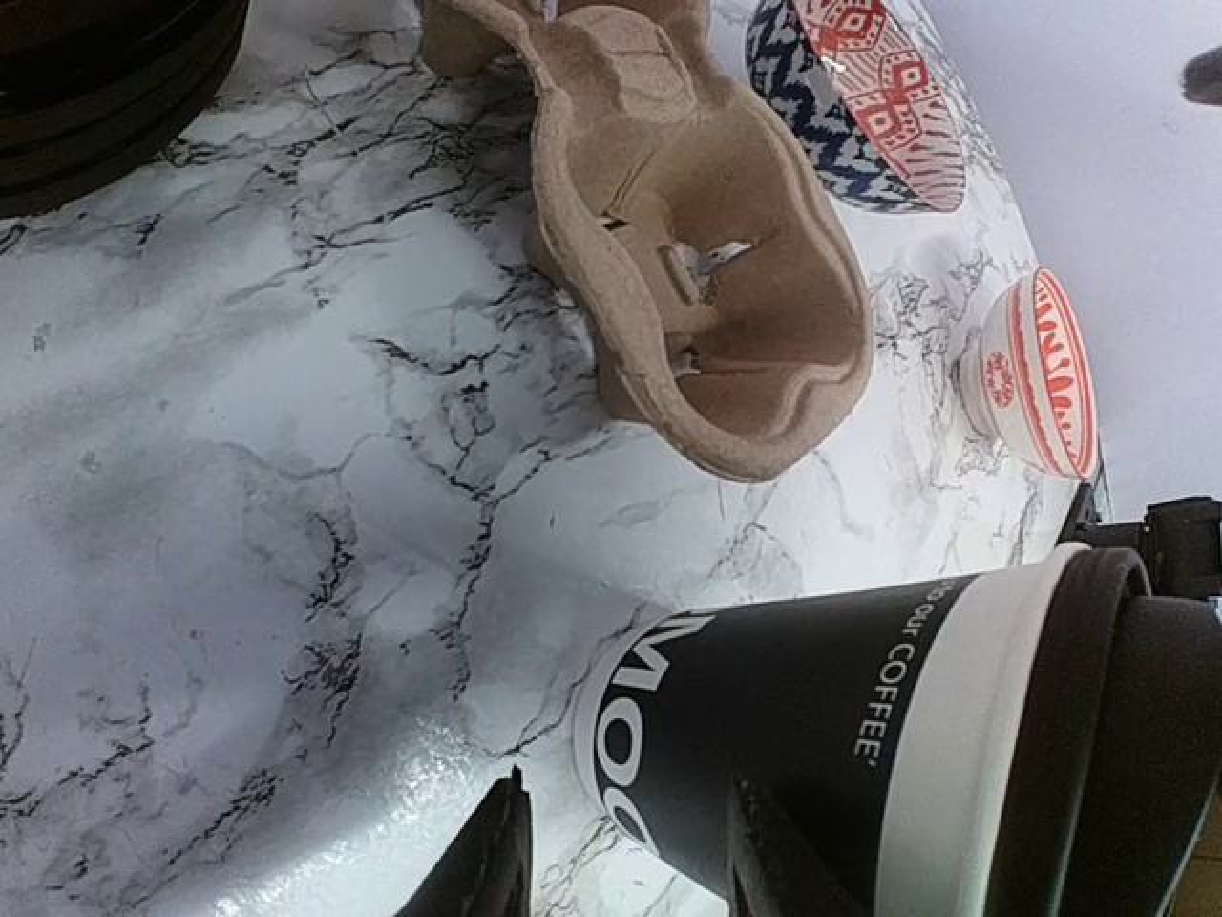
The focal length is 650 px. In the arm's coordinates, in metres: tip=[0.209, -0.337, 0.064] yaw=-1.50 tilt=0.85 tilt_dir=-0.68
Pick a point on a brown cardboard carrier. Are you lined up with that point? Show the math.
Brown cardboard carrier: at (690, 228)
Where the gripper would land, going straight down: (478, 735)
Offset right in the image ≈ 0.063 m
Offset up in the image ≈ 0.141 m
Image right, in the arm's axes = (cos(yaw), sin(yaw)) = (cos(-1.50), sin(-1.50)) = (0.071, -0.997)
Image up, in the arm's axes = (-sin(yaw), cos(yaw)) = (0.997, 0.071)
Move = offset right × image right + offset up × image up = 0.063 × (0.071, -0.997) + 0.141 × (0.997, 0.071) = (0.145, -0.053) m
Target = tip + move = (0.209, -0.337) + (0.145, -0.053) = (0.354, -0.390) m
Distance to move = √(0.145² + (-0.053)²) = 0.154 m
Lined up (within 0.02 m)? 0.154 ≥ 0.02, so no
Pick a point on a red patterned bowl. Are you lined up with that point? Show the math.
Red patterned bowl: at (1028, 392)
Where the gripper would land, going straight down: (478, 735)
Offset right in the image ≈ 0.243 m
Offset up in the image ≈ 0.111 m
Image right, in the arm's axes = (cos(yaw), sin(yaw)) = (cos(-1.50), sin(-1.50)) = (0.071, -0.997)
Image up, in the arm's axes = (-sin(yaw), cos(yaw)) = (0.997, 0.071)
Move = offset right × image right + offset up × image up = 0.243 × (0.071, -0.997) + 0.111 × (0.997, 0.071) = (0.128, -0.234) m
Target = tip + move = (0.209, -0.337) + (0.128, -0.234) = (0.337, -0.571) m
Distance to move = √(0.128² + (-0.234)²) = 0.267 m
Lined up (within 0.02 m)? 0.267 ≥ 0.02, so no
